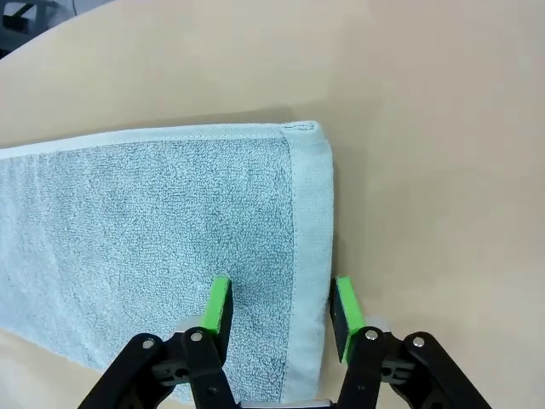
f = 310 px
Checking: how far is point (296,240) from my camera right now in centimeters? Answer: 14.9 cm
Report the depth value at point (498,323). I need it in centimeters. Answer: 14.4 cm
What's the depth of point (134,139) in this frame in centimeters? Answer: 15.5 cm
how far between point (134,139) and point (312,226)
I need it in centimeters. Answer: 10.7 cm
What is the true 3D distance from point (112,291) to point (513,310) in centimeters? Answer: 25.9 cm
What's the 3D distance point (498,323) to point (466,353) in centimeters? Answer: 2.8 cm
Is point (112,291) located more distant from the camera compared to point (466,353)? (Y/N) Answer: Y
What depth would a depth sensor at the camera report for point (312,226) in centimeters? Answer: 14.4 cm
